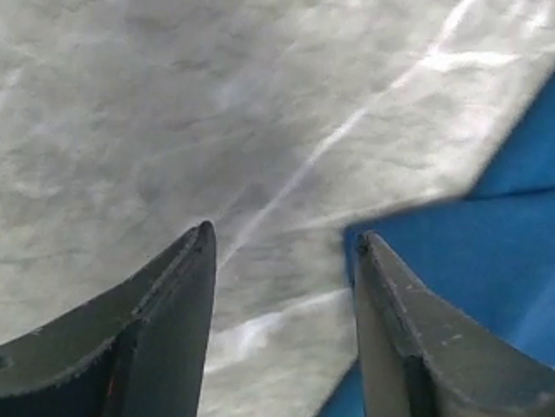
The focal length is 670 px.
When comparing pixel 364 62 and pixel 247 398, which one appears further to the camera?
pixel 247 398

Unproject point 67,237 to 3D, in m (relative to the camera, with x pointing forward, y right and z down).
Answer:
(0.163, -0.050, 0.007)

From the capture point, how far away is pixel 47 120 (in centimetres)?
14.6

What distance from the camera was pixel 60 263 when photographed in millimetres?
166

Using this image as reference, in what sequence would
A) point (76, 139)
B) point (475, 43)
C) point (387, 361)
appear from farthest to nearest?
point (475, 43)
point (76, 139)
point (387, 361)

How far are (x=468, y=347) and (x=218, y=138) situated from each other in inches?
3.73

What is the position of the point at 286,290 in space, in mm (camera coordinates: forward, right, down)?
(199, 3, 24)

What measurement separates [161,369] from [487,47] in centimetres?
12.8

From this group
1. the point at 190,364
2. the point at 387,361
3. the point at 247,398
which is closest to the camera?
the point at 387,361

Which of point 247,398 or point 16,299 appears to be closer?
point 16,299

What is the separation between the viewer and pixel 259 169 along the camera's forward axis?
0.568ft

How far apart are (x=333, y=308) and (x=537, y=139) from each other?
8.1 cm

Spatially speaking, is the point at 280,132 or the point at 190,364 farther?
the point at 280,132

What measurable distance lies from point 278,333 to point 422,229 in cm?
5.4

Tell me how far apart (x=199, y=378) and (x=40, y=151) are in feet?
0.200

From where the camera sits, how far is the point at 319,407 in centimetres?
23.4

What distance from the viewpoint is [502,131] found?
198 mm

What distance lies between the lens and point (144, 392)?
0.301 ft

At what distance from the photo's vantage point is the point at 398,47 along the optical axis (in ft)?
0.553

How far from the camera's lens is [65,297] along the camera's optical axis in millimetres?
172

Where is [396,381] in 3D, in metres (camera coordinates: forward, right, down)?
(0.079, 0.014, 0.020)

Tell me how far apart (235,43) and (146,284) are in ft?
0.218

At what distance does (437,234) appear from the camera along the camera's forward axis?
203 millimetres
